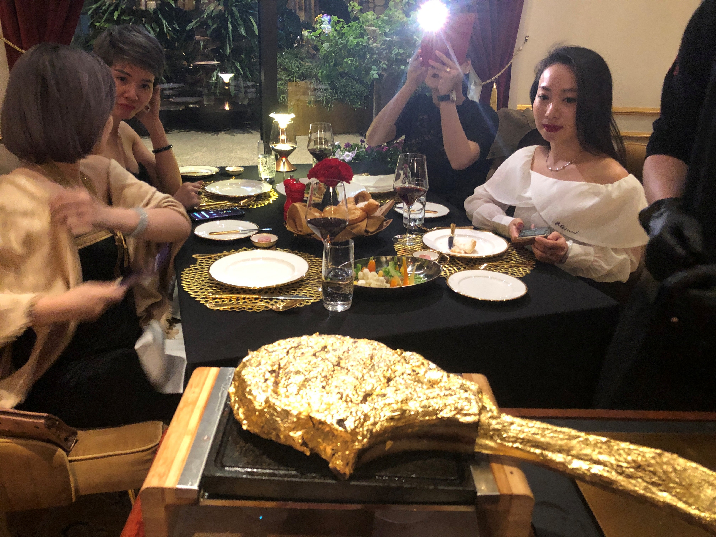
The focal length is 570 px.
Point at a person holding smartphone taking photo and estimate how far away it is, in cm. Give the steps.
Position in the image: (440, 127)
Edges: (410, 61), (469, 194)
Apparent size = √((469 - 410)² + (194 - 61)²) = 145 px
True size ≈ 50.1 cm
Depth = focal length × true size / apparent size = 570 × 50.1 / 145 = 196.9 cm
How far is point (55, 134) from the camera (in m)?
0.989
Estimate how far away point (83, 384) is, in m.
1.008
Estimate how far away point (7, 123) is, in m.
0.984
